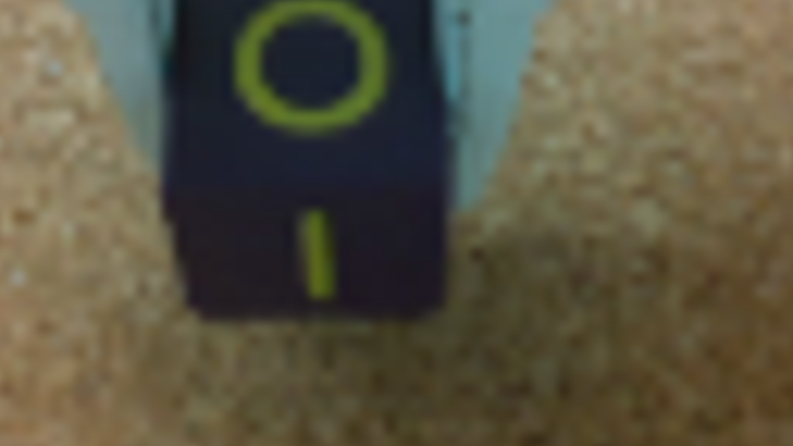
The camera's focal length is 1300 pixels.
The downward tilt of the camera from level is 55°.
